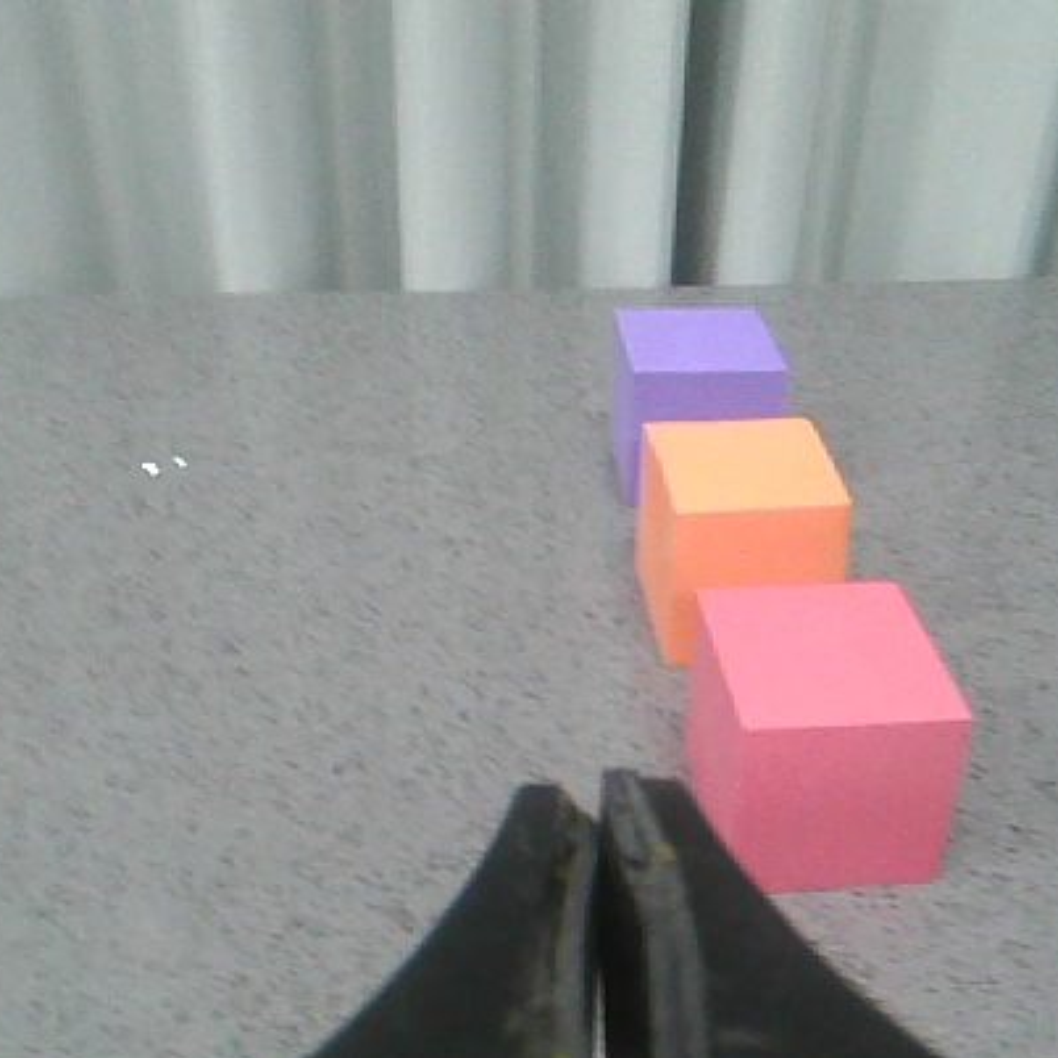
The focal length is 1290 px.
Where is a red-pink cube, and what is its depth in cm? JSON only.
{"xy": [830, 722], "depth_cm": 32.4}
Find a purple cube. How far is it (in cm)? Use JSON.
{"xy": [688, 361], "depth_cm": 49.6}
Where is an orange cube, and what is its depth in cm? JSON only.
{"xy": [740, 498], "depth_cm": 40.9}
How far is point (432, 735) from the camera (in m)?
0.403
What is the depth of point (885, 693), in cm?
33.3
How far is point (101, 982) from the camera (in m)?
0.324
